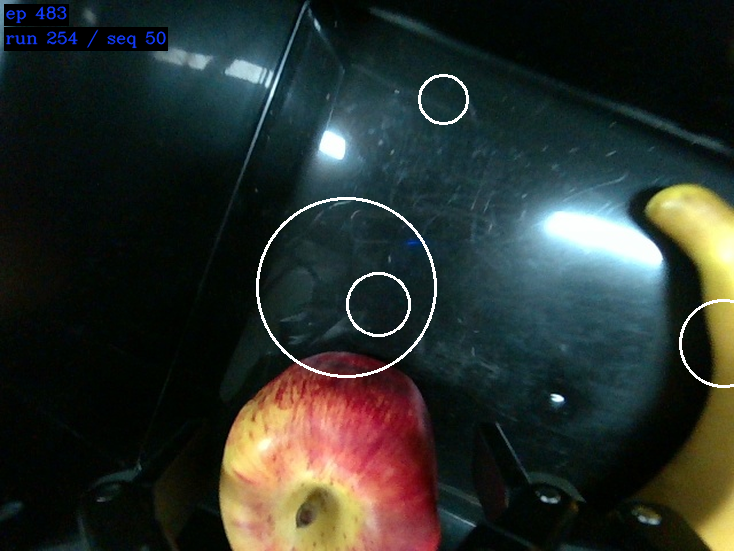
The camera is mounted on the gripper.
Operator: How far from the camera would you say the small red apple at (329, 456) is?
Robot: 11.7cm.
